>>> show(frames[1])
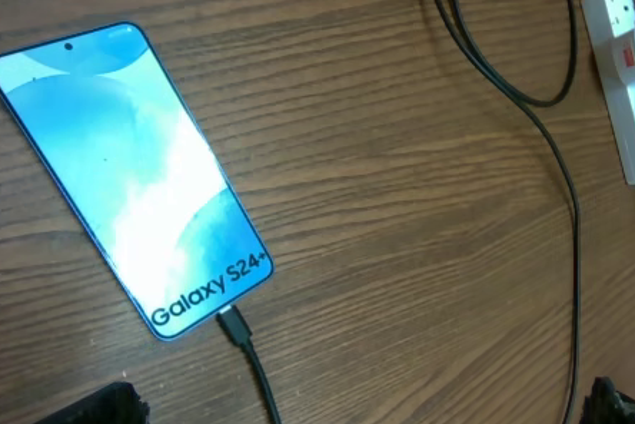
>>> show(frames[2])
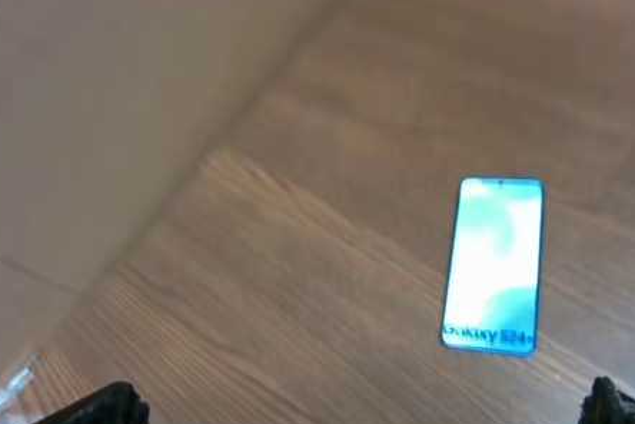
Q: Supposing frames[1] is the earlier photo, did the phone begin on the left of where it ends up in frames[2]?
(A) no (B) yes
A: (B) yes
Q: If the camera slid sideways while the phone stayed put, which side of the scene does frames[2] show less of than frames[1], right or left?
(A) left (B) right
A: (B) right
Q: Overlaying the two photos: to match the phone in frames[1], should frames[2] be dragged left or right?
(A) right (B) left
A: (B) left
